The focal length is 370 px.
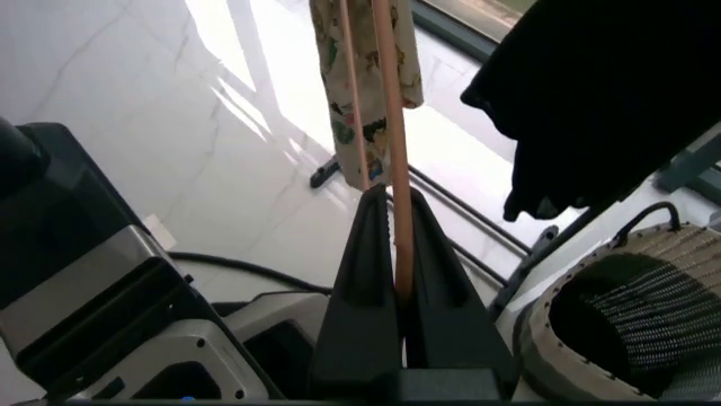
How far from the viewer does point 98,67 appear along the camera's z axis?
1.528 metres

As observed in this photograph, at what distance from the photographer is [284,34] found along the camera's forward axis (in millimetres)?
1672

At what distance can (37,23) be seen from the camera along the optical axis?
65.20 inches

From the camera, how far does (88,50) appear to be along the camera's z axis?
157.7 cm

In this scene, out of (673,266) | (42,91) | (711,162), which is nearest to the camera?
(673,266)

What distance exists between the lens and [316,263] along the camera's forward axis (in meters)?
1.164

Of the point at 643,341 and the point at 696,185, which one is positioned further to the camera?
the point at 696,185

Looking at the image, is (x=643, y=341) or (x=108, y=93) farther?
(x=108, y=93)

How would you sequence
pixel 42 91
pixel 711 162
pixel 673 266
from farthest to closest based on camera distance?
pixel 42 91, pixel 711 162, pixel 673 266

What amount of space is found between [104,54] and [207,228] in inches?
40.21

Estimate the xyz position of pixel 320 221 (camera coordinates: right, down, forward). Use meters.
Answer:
(-0.128, 0.062, 1.242)

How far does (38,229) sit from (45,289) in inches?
2.67

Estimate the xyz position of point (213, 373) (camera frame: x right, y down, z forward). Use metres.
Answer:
(-0.133, 0.156, 0.330)

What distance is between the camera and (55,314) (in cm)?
33.9

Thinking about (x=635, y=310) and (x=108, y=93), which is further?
(x=108, y=93)

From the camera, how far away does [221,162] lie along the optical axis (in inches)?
52.26

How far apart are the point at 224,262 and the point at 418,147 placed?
81.3cm

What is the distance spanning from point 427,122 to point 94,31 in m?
1.569

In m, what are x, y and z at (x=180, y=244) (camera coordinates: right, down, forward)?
(-0.576, 0.133, 1.177)

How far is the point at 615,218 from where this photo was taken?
127.7cm

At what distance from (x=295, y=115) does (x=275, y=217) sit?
1.481 ft

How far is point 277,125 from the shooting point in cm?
142.5

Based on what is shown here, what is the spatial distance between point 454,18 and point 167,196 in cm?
145.8
